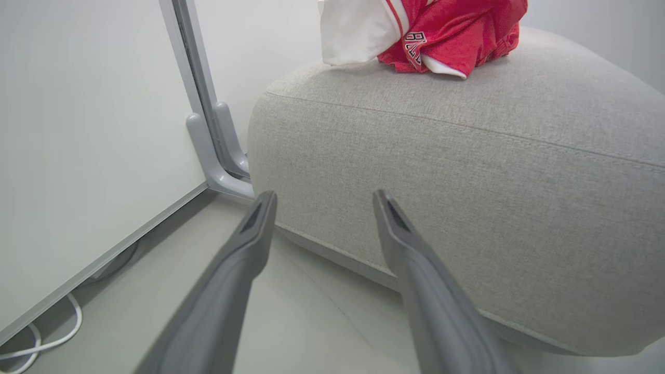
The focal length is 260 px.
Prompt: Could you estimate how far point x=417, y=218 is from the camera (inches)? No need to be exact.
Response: 11 inches.

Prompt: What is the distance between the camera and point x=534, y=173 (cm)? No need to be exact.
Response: The camera is 22 centimetres from point x=534, y=173.

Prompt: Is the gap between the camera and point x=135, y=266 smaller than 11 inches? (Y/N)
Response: N.

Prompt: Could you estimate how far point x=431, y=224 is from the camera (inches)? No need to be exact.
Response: 11 inches, roughly.

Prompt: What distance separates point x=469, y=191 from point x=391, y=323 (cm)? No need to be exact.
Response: Roughly 29 centimetres.

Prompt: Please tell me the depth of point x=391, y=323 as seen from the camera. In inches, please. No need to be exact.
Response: That's 17 inches.

